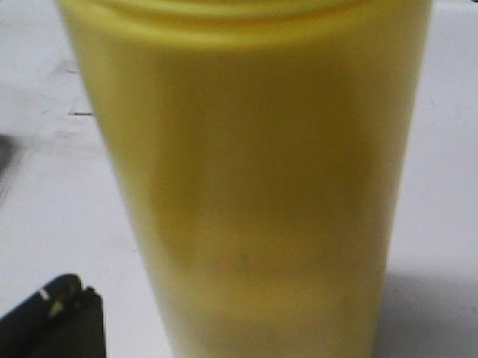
What distance lies between the bottle at x=260, y=120 and the tips of the gripper, in mm? Answer in a sentence.

The bottle at x=260, y=120 is 48 mm away.

